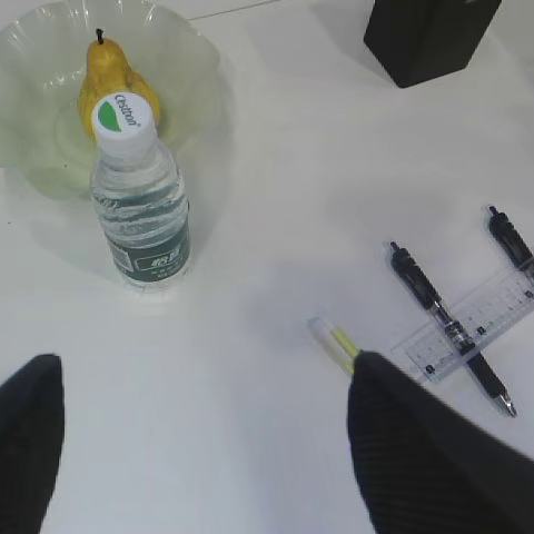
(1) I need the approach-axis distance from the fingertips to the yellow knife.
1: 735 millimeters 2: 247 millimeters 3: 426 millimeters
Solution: 2: 247 millimeters
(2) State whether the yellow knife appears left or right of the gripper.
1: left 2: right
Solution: 2: right
